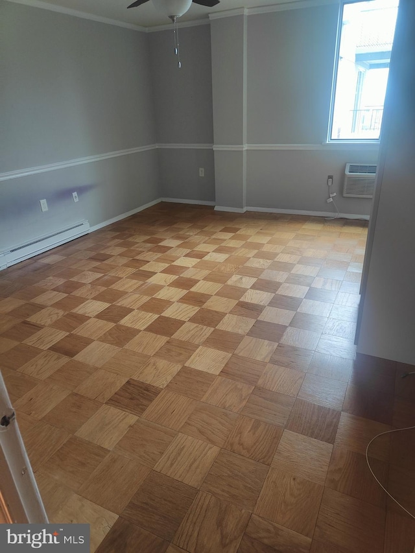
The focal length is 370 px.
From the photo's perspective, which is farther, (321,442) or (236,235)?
(236,235)

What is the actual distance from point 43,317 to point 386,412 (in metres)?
2.21

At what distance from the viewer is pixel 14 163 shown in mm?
3371

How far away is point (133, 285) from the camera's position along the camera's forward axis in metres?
3.02

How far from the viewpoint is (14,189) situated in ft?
11.2

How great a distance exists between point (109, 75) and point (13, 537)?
15.1 ft

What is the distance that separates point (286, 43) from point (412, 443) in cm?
403

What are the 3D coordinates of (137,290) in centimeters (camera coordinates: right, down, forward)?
(-56, 11, 294)

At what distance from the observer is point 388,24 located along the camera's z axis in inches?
143

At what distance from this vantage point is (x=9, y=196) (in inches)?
133

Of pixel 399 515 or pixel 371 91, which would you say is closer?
pixel 399 515

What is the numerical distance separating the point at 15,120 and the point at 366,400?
3548 mm

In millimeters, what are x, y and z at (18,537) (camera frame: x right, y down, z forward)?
(-347, 480, 675)

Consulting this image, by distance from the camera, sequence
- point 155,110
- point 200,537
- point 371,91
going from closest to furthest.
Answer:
1. point 200,537
2. point 371,91
3. point 155,110

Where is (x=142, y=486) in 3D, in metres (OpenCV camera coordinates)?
(-0.25, 0.81, 1.41)

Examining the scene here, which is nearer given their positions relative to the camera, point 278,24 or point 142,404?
point 142,404

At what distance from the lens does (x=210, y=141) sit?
491 centimetres

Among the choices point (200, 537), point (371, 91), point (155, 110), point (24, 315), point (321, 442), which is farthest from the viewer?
point (155, 110)

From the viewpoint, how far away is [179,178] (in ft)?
17.5

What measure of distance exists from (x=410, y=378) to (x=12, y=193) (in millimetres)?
3473

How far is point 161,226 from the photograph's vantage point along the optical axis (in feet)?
14.7

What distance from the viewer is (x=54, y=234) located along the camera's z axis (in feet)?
12.8

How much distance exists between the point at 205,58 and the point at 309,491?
4.68 meters
